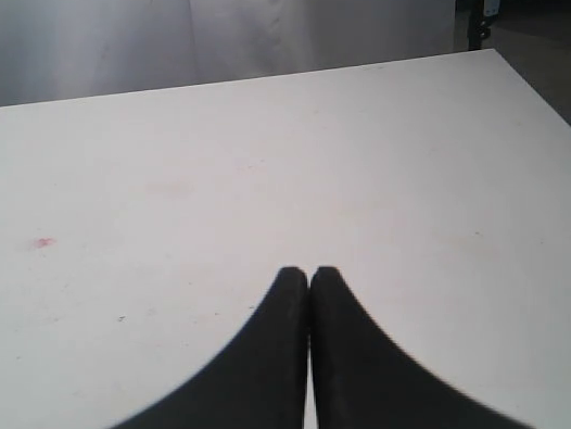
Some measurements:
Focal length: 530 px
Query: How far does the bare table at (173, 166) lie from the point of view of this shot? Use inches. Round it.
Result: 21 inches
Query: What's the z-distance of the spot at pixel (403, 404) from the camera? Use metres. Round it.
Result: 0.06 metres
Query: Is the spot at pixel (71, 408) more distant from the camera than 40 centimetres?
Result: no
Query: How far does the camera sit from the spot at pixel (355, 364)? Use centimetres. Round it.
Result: 8 centimetres
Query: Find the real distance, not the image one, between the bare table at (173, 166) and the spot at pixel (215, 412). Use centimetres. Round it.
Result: 48 centimetres
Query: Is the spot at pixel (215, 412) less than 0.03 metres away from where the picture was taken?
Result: no
